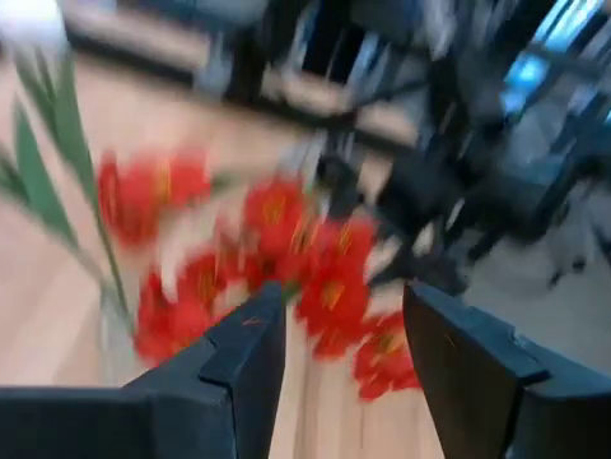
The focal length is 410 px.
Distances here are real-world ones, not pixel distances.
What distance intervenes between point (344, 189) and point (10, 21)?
28.7 centimetres

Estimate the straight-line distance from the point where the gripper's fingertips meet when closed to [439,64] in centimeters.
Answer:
36.2

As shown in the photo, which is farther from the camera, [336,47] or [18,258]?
[336,47]

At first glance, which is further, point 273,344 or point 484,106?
point 484,106

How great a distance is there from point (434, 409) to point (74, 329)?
0.422 m

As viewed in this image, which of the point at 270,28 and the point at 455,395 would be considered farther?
the point at 270,28

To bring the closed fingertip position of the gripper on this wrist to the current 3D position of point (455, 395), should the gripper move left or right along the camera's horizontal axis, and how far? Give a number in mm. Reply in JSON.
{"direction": "right", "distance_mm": 18}

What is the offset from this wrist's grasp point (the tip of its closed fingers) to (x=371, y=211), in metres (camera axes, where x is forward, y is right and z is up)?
(0.298, 0.054, 0.038)

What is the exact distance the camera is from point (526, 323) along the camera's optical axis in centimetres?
177.0

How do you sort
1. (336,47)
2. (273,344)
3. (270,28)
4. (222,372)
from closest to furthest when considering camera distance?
(222,372)
(273,344)
(270,28)
(336,47)

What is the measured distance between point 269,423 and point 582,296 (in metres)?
2.376

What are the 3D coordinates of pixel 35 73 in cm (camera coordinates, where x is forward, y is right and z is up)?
(24.9, -16.4, 9.5)

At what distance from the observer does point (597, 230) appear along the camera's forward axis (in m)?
2.454

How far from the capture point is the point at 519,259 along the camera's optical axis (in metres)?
2.038

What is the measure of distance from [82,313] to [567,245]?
2.477 metres

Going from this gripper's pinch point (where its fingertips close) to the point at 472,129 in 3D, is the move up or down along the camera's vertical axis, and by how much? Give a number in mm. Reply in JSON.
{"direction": "up", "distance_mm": 112}

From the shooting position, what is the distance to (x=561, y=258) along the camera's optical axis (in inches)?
84.93

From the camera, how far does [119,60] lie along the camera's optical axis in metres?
0.693

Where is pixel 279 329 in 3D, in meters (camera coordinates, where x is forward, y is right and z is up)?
(0.091, -0.006, -0.022)

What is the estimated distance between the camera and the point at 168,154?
0.609 meters

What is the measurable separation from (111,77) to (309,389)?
1.927 feet

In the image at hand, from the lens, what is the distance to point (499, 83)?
1.319 feet

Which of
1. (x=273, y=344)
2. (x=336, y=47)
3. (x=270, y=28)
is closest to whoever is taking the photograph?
(x=273, y=344)

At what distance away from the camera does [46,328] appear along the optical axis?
40.5 centimetres

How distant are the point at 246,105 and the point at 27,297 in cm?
46.0

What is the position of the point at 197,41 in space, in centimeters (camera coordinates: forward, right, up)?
(82.2, -21.5, 37.4)

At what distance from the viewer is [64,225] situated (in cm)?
27.5
